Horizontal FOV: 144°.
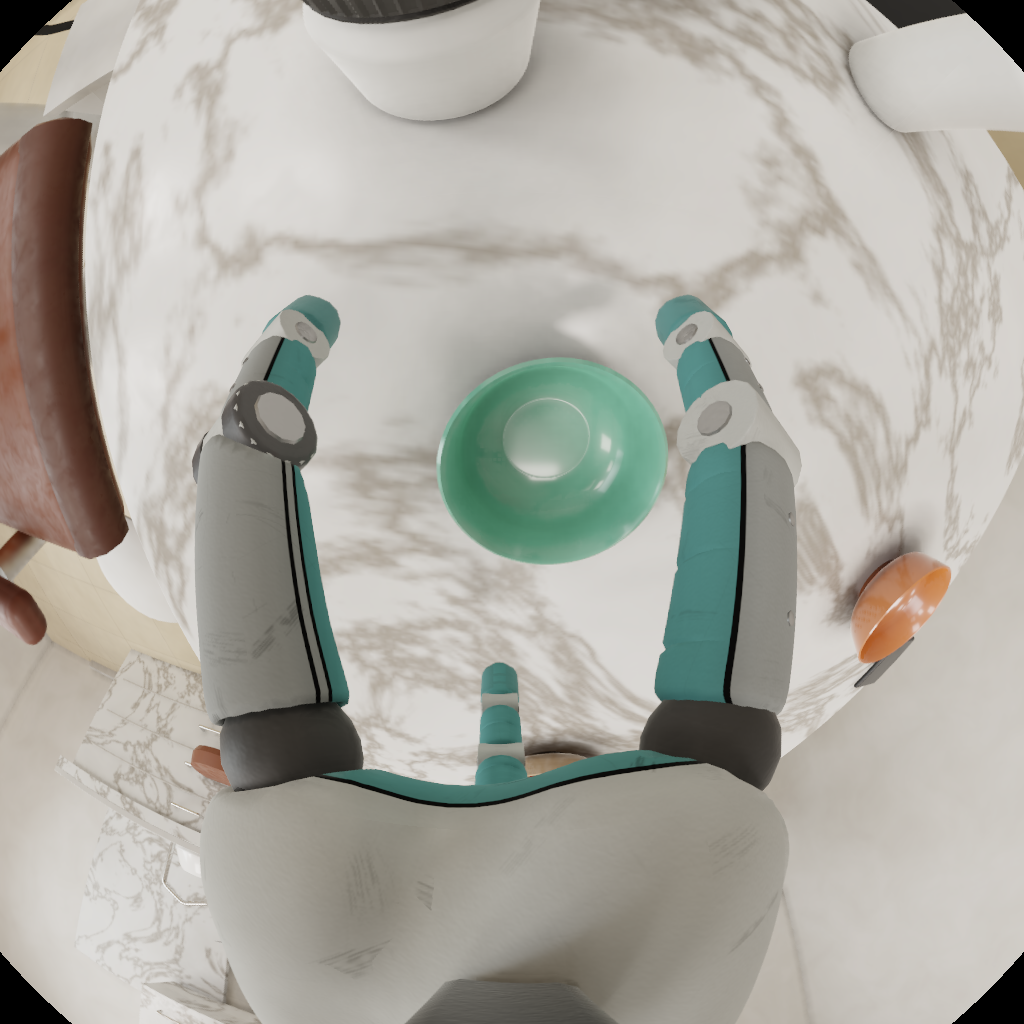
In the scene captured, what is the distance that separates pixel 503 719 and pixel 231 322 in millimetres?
217

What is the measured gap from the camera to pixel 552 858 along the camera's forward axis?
25 mm

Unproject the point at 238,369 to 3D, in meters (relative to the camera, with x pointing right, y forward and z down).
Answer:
(-0.133, 0.158, -0.069)

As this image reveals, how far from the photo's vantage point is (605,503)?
18.4cm

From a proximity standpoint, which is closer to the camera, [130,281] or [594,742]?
[130,281]

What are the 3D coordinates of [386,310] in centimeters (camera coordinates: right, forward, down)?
(-5.3, 15.1, -8.5)

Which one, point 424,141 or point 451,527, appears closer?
point 424,141

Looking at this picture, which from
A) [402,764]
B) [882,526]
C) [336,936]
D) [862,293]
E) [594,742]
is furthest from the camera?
[402,764]

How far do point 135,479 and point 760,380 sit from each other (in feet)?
1.23

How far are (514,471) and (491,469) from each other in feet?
0.04

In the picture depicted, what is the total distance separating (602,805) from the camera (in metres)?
0.03

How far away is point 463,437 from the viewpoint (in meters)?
0.17

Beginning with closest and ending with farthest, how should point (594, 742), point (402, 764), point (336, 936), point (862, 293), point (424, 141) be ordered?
point (336, 936) < point (424, 141) < point (862, 293) < point (594, 742) < point (402, 764)

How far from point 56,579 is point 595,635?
3.01 metres

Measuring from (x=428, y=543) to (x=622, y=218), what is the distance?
186mm

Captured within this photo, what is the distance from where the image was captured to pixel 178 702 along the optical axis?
4.900ft

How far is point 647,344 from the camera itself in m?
0.16

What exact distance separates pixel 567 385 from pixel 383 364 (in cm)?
8.0

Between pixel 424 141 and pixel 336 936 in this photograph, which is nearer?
pixel 336 936

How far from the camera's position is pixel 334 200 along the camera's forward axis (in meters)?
0.12

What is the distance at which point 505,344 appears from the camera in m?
0.16

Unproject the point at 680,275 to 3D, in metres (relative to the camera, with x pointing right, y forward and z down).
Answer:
(0.073, 0.145, -0.102)

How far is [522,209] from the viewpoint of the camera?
13.0 centimetres
